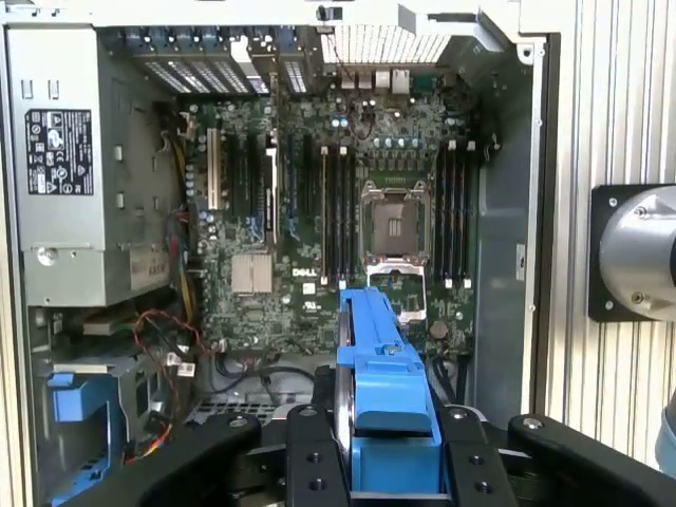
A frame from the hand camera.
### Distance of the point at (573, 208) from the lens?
48.6 centimetres or so.

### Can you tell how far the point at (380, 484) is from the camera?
About 9.7 centimetres from the camera.

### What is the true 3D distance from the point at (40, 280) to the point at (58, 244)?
Estimated: 3.3 centimetres.

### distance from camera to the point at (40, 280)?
32.4 centimetres, roughly.

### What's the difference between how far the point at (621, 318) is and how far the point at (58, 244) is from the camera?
By about 16.8 centimetres.

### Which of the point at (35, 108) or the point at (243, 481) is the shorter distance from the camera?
It's the point at (243, 481).

